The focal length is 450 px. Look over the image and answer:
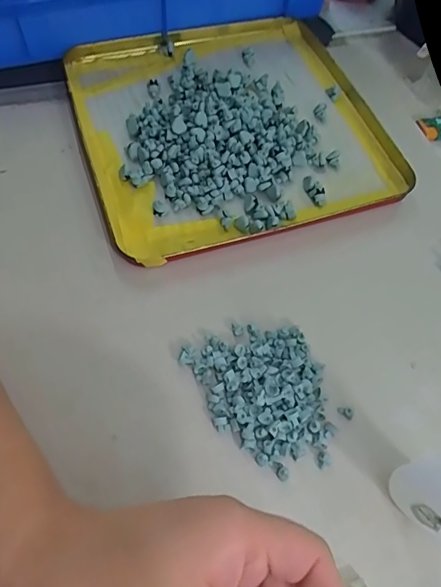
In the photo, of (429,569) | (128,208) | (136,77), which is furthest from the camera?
(136,77)

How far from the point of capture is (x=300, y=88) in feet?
1.340

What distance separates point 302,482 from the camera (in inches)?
9.96

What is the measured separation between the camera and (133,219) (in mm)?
325

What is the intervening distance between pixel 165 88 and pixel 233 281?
0.199 metres

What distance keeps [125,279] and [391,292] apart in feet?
0.607

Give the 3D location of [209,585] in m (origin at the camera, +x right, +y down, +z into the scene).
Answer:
(-0.004, 0.101, 0.156)

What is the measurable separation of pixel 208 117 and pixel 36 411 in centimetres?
24.6

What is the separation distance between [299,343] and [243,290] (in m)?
0.053

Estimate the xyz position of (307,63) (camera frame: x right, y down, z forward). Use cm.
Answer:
(8.3, -22.0, 43.0)

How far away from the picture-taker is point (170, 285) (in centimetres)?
31.0

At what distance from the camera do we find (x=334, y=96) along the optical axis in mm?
406

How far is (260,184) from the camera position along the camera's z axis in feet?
1.131

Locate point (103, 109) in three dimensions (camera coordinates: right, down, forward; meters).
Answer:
(-0.105, -0.165, 0.404)

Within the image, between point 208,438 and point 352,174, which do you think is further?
point 352,174

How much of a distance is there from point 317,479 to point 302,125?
0.279 m

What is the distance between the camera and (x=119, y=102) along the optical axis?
40.2cm

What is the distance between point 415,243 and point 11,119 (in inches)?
14.00

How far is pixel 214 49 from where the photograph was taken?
437 mm

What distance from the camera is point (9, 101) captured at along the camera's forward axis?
1.298 feet

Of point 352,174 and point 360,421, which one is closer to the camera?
point 360,421

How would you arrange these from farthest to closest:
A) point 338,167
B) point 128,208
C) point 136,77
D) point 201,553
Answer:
point 136,77 > point 338,167 > point 128,208 > point 201,553
